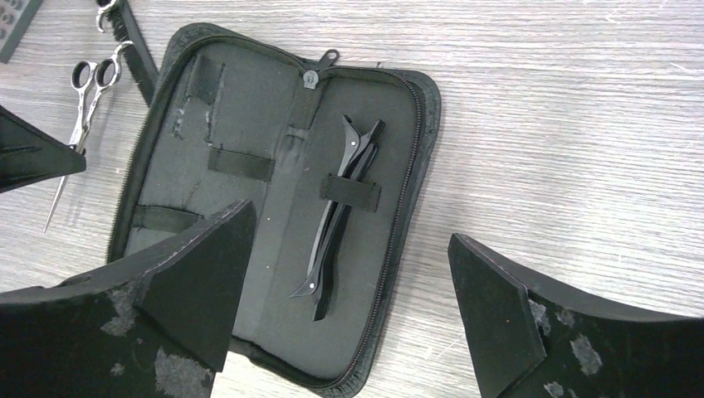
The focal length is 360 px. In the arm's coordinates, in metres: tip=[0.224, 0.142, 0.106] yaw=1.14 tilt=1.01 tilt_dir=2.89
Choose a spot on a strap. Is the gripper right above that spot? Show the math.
Strap: pixel (355, 194)
Where the gripper would land: (381, 240)
Offset right in the picture ≈ -0.017 m
Offset up in the picture ≈ 0.029 m
Picture right, in the arm's axes = (cos(yaw), sin(yaw)) = (cos(1.14), sin(1.14)) = (0.418, 0.909)
Picture up, in the arm's axes = (-sin(yaw), cos(yaw)) = (-0.909, 0.418)
Move = offset right * picture right + offset up * picture up = -0.017 * (0.418, 0.909) + 0.029 * (-0.909, 0.418) = (-0.033, -0.003) m
Goal = tip + move = (0.224, 0.142) + (-0.033, -0.003) = (0.191, 0.139) m
Distance to move = sqrt((-0.033)^2 + (-0.003)^2) = 0.033 m
Lined up (within 0.02 m)? 0.033 >= 0.02, so no
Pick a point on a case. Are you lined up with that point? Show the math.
Case: pixel (257, 111)
Where the gripper would land: (381, 240)
Offset right in the picture ≈ -0.088 m
Offset up in the picture ≈ 0.089 m
Picture right, in the arm's axes = (cos(yaw), sin(yaw)) = (cos(1.14), sin(1.14)) = (0.418, 0.909)
Picture up, in the arm's axes = (-sin(yaw), cos(yaw)) = (-0.909, 0.418)
Move = offset right * picture right + offset up * picture up = -0.088 * (0.418, 0.909) + 0.089 * (-0.909, 0.418) = (-0.118, -0.043) m
Goal = tip + move = (0.224, 0.142) + (-0.118, -0.043) = (0.106, 0.099) m
Distance to move = sqrt((-0.118)^2 + (-0.043)^2) = 0.126 m
Lined up (within 0.02 m)? 0.126 >= 0.02, so no
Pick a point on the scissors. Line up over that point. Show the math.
Scissors: pixel (96, 80)
Where the gripper would land: (381, 240)
Offset right in the picture ≈ -0.252 m
Offset up in the picture ≈ 0.134 m
Picture right, in the arm's axes = (cos(yaw), sin(yaw)) = (cos(1.14), sin(1.14)) = (0.418, 0.909)
Picture up, in the arm's axes = (-sin(yaw), cos(yaw)) = (-0.909, 0.418)
Move = offset right * picture right + offset up * picture up = -0.252 * (0.418, 0.909) + 0.134 * (-0.909, 0.418) = (-0.227, -0.173) m
Goal = tip + move = (0.224, 0.142) + (-0.227, -0.173) = (-0.003, -0.031) m
Distance to move = sqrt((-0.227)^2 + (-0.173)^2) = 0.285 m
Lined up to begin with (within 0.02 m)? 0.285 >= 0.02, so no
